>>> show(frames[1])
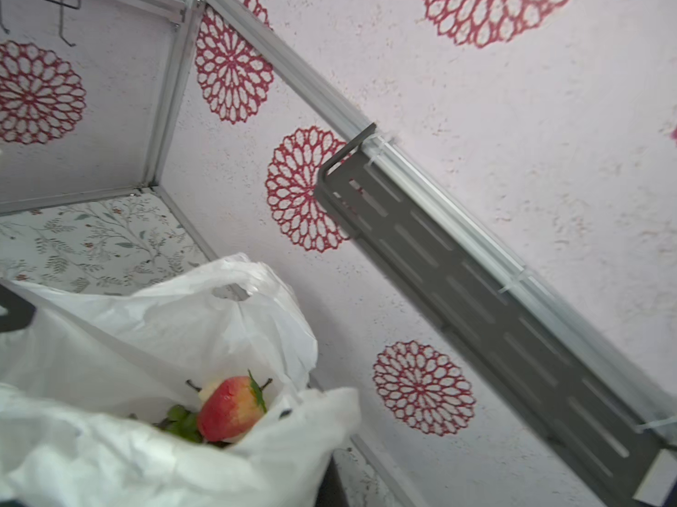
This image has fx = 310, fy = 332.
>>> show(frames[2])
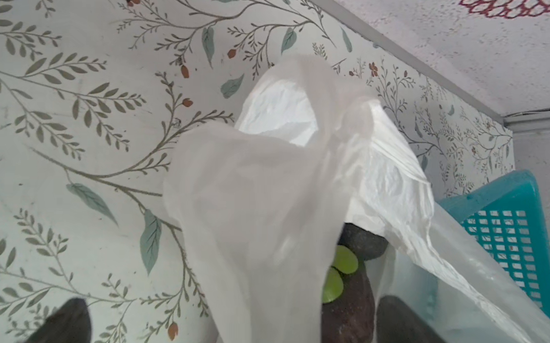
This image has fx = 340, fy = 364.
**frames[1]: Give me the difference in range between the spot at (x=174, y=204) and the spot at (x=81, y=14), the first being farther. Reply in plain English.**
The spot at (x=174, y=204) sits 29.7 centimeters further back.

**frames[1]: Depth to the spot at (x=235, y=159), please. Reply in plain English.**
The spot at (x=235, y=159) sits about 61.3 centimeters away.

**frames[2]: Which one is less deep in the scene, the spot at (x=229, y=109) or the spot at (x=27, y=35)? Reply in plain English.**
Pretty sure it's the spot at (x=27, y=35).

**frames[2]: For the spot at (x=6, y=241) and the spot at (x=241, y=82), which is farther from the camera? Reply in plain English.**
I think the spot at (x=241, y=82).

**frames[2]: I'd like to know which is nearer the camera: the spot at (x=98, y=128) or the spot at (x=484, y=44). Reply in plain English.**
The spot at (x=98, y=128), by the look of it.

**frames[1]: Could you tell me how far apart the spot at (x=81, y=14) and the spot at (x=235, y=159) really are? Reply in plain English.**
Around 31.2 centimeters.

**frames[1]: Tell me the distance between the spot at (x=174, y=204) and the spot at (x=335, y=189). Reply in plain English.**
roughly 51.2 centimeters

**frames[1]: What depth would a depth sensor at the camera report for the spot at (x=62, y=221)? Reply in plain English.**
The depth is 52.6 centimeters.

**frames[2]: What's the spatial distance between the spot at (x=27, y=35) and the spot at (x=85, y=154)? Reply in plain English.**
7.7 centimeters

